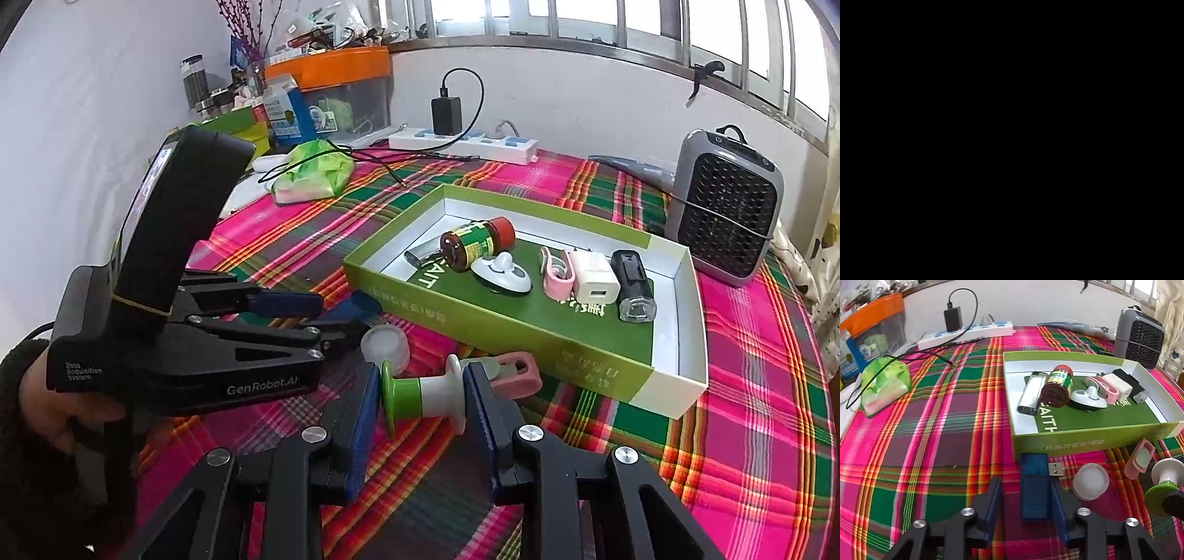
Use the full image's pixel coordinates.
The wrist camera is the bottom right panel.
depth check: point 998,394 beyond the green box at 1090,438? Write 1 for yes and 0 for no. 1
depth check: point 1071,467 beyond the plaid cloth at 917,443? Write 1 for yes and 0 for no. 0
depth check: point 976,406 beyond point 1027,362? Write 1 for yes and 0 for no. 0
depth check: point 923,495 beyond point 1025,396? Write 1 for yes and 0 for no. 0
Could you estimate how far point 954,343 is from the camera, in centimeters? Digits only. 36
